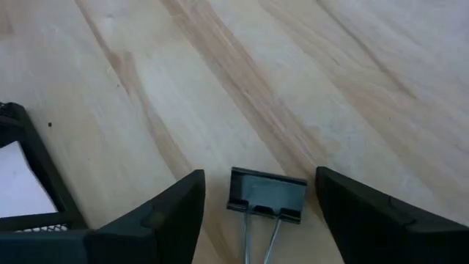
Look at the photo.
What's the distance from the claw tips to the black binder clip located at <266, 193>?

Approx. 0.4 in

